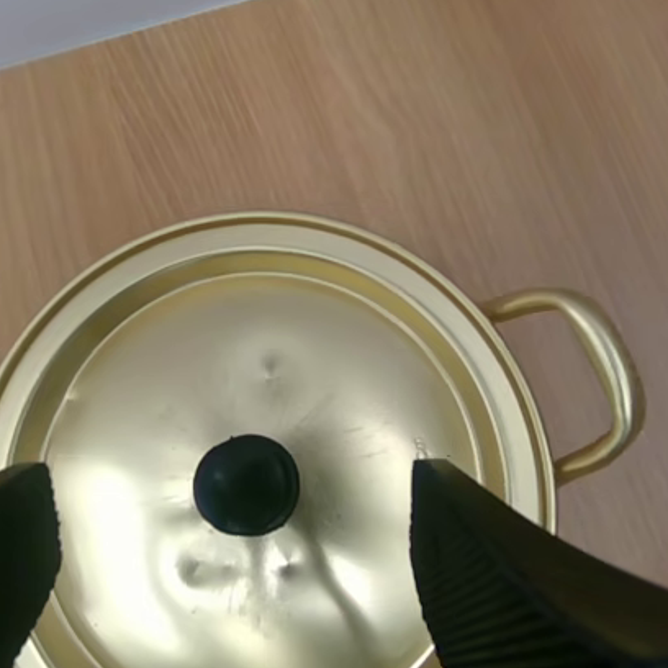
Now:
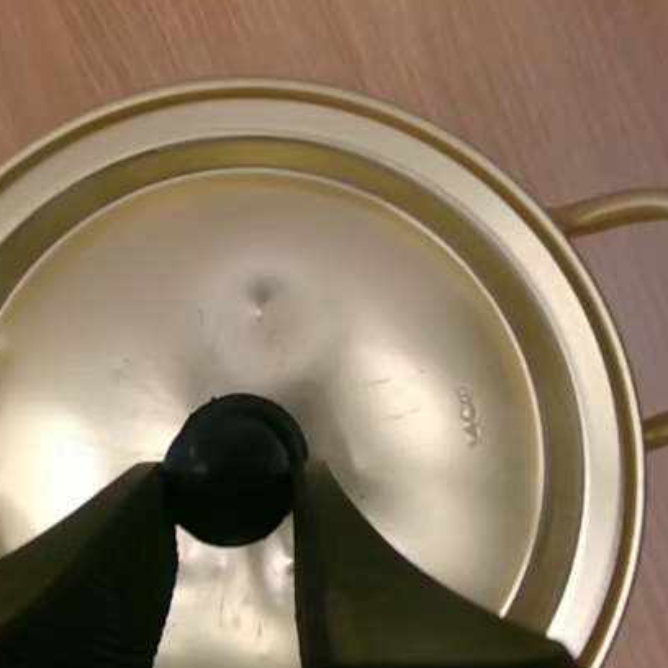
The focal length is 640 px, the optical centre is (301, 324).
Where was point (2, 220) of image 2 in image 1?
[85, 301]
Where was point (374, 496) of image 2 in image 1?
[347, 516]
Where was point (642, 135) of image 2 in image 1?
[578, 252]
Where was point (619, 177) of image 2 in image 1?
[560, 285]
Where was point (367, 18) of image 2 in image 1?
[362, 159]
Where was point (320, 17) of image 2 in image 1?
[325, 157]
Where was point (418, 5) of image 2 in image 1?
[401, 150]
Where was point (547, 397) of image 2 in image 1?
[482, 445]
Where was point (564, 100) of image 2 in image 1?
[515, 224]
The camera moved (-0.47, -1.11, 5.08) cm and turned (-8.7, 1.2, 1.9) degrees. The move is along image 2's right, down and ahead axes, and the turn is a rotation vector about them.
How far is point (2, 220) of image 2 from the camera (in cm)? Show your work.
In image 1: (85, 301)
Lens distortion: small
Without the rotation = (85, 301) rotated by (8.7, -1.2, -1.9) degrees = (64, 210)
Shift in x = 64 - 2 = 62 px
Pixels from centre = 64 - 301 = -237 px
Depth = (focal length * move right - pixels from centre * move ahead) / shift = (640 * (-0.47) - (-237) * 5.08) / 62 = (-300.8 - (-1203.96)) / 62 = 903.16 / 62 = 14.6 cm
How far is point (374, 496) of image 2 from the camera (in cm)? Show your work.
In image 1: (347, 516)
Lens distortion: small
Without the rotation = (347, 516) rotated by (8.7, -1.2, -1.9) degrees = (337, 412)
Shift in y = 412 - 496 = -84 px
Pixels from centre = 412 - 324 = 88 px
Depth = (focal length * move down - pixels from centre * move ahead) / shift = (640 * (-1.11) - 88 * 5.08) / (-84) = (-710.4 - 447.04) / (-84) = -1157.44 / (-84) = 13.8 cm
